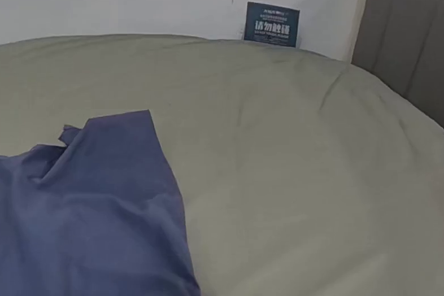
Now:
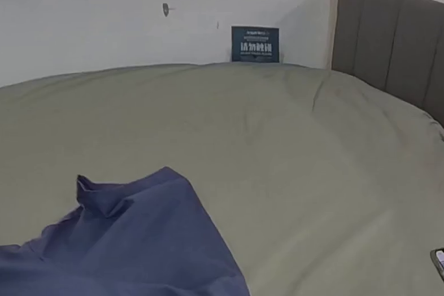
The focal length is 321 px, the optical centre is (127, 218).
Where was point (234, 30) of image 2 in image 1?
[250, 6]
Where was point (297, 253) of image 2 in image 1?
[262, 294]
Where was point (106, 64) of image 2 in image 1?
[108, 29]
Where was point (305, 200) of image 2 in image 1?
[288, 224]
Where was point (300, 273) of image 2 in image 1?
out of view
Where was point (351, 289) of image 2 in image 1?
out of view
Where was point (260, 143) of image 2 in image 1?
[251, 144]
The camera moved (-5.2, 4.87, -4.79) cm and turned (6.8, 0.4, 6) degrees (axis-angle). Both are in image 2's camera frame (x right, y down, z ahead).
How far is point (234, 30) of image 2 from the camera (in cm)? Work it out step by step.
In image 1: (250, 6)
Lens distortion: too large to triangulate
Estimated depth ~ 91.6 cm
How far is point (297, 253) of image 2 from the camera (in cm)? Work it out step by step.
In image 1: (262, 294)
Lens distortion: too large to triangulate
Estimated depth ~ 30.4 cm
